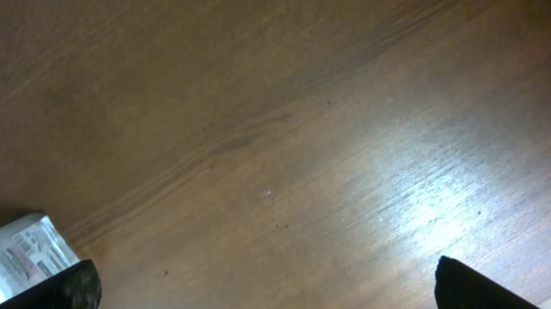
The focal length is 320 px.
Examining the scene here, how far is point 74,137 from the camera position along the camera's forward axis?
33.0 centimetres

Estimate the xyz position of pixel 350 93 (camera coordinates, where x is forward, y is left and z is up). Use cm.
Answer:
(35.0, -7.9, 6.4)

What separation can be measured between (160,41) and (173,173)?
0.453 ft

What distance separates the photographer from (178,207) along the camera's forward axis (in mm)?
355

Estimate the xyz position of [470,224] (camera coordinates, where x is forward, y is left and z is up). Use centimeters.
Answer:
(39.3, -23.1, -8.3)

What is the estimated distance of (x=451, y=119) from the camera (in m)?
0.366

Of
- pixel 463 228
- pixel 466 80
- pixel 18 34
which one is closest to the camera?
pixel 18 34

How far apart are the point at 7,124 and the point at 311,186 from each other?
333mm

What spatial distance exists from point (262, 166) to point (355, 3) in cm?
19.3

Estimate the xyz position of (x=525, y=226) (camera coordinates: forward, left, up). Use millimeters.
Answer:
(400, -298, -86)

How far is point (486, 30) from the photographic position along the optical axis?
351 mm

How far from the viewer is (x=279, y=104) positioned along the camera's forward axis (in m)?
0.345

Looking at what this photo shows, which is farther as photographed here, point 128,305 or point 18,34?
point 128,305

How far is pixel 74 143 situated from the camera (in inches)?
13.03

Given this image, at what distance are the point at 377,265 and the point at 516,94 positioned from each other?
245 mm

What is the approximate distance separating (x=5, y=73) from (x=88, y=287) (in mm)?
341

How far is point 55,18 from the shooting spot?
0.308 meters

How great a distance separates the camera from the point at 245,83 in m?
0.338

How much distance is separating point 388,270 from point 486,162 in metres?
0.168

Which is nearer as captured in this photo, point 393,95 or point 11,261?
point 11,261

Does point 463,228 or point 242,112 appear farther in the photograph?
point 463,228

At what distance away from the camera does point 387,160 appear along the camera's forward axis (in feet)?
1.207

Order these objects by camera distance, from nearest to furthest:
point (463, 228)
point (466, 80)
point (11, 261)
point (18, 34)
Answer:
1. point (11, 261)
2. point (18, 34)
3. point (466, 80)
4. point (463, 228)
